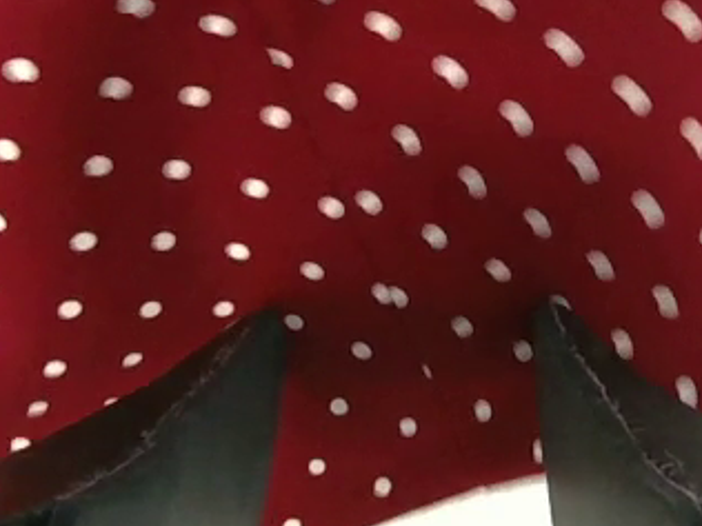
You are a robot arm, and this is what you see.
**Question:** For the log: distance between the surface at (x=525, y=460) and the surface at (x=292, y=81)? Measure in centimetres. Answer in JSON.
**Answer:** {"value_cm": 8.2}

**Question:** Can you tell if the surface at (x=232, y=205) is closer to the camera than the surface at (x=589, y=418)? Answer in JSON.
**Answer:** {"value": false}

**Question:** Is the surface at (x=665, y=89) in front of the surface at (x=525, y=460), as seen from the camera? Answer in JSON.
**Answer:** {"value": true}

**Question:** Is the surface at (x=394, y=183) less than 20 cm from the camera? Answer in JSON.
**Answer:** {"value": true}

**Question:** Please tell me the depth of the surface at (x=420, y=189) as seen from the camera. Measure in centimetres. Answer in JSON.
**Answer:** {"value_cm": 14.1}

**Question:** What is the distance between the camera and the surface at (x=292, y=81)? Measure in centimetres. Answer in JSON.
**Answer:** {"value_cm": 13.6}

